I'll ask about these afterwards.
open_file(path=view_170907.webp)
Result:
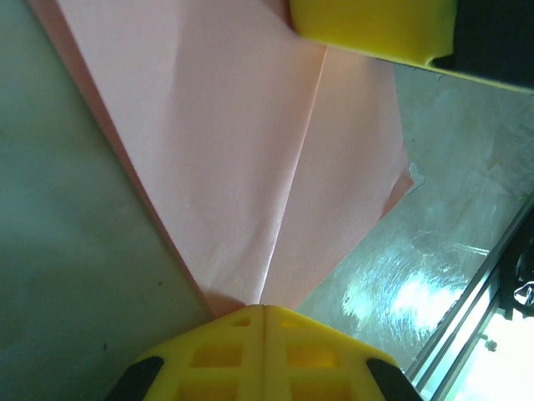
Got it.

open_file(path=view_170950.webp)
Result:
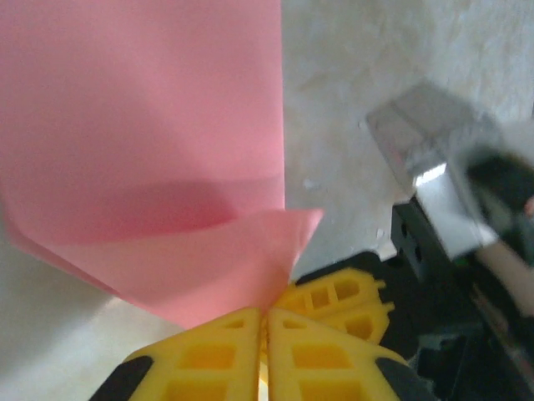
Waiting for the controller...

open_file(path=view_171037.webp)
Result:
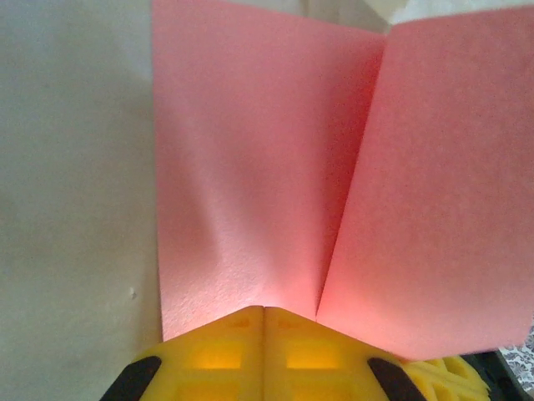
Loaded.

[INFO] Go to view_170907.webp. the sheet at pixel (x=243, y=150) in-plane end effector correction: 0.6 cm left, then 4.7 cm up
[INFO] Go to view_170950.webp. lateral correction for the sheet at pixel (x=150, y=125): Left
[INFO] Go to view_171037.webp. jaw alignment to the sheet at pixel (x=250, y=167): 0.3 cm left, then 4.6 cm up
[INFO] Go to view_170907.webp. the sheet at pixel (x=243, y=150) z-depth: 8.3 cm
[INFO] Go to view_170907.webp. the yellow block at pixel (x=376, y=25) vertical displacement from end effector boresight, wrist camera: 7.5 cm up
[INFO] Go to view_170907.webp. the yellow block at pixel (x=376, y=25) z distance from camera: 6.7 cm
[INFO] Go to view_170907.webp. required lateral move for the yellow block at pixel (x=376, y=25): Right
